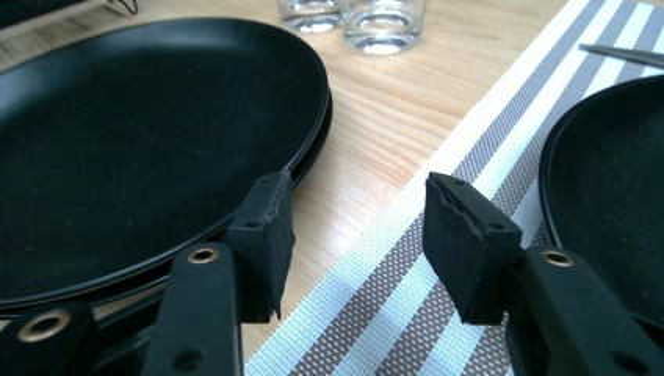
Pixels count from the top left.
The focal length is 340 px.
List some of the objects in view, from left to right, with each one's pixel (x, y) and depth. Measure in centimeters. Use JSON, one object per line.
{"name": "black plate", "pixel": [122, 151], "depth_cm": 17.7}
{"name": "black plate", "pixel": [158, 274], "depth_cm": 11.6}
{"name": "striped placemat", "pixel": [381, 309], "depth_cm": 13.0}
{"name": "clear drinking glass", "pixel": [381, 27], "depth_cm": 24.7}
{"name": "black plate", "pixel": [602, 179], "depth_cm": 14.9}
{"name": "metal utensil", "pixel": [652, 58], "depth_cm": 22.9}

